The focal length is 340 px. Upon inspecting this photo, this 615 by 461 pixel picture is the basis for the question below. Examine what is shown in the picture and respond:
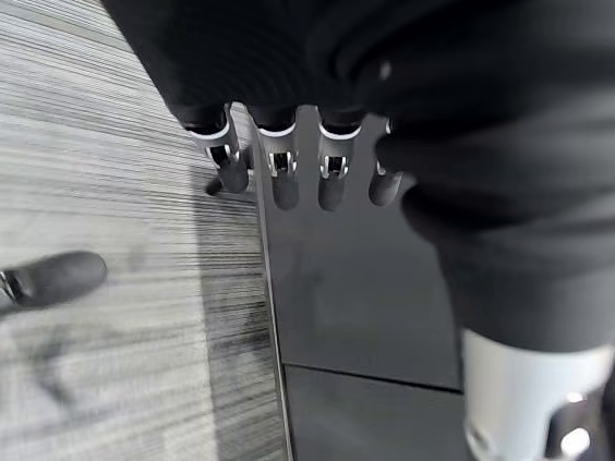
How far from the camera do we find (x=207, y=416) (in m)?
0.587

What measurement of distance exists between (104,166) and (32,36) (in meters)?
0.209

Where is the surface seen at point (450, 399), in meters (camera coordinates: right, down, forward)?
(0.118, 0.140, 0.271)

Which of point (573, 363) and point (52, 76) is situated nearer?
point (573, 363)

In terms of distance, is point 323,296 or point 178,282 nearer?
point 323,296

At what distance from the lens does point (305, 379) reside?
16.35 inches

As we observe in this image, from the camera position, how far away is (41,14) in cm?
54.8

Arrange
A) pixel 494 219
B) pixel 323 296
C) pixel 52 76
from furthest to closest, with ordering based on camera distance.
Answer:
pixel 52 76, pixel 323 296, pixel 494 219

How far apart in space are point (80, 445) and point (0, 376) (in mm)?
143

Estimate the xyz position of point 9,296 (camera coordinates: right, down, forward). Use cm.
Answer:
(-38.6, 8.7, 44.5)

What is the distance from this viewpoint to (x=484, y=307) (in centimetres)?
7.4

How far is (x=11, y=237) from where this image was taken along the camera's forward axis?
0.469 metres

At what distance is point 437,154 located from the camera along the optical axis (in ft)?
0.209

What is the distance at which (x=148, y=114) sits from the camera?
24.21 inches

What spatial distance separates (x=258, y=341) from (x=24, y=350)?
0.358m

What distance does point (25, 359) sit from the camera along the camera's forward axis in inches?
17.87

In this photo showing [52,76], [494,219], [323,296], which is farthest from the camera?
[52,76]

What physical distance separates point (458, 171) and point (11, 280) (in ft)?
1.819

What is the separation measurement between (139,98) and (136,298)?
341mm

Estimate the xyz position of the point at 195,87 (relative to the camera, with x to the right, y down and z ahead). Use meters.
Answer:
(-0.028, -0.035, 0.088)

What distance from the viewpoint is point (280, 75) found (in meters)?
0.081

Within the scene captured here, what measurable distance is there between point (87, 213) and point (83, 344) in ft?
0.644

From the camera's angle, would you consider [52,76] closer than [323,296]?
No
